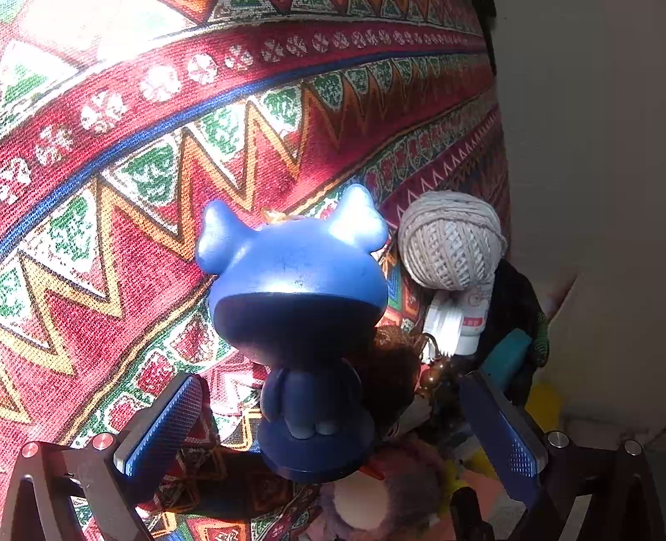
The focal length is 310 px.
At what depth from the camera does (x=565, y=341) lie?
570 millimetres

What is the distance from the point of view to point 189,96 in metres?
0.073

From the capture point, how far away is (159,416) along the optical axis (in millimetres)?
69

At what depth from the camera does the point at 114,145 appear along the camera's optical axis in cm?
6.1

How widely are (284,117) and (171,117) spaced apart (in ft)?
0.143

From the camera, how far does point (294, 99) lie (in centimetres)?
10.3

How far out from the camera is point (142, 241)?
0.242 feet

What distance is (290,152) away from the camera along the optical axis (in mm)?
108

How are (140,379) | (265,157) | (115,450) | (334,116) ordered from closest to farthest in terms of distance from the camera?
(115,450)
(140,379)
(265,157)
(334,116)

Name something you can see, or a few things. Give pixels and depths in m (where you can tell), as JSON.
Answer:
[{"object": "blue toy figurine", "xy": [300, 300]}, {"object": "woven red patterned cloth", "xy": [175, 137], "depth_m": 0.074}, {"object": "table", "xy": [124, 166], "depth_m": 0.065}, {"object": "twine ball", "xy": [451, 241]}]

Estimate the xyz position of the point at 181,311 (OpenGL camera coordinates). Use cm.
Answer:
(-4.5, -0.9, -8.7)

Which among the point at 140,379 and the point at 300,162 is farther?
the point at 300,162

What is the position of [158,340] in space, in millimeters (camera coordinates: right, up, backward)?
(-51, -17, -82)

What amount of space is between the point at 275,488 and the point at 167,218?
13.4cm

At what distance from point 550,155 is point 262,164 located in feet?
1.683

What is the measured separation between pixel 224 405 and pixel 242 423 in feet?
0.044

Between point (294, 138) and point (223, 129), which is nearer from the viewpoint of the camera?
point (223, 129)

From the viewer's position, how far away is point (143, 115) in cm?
6.5
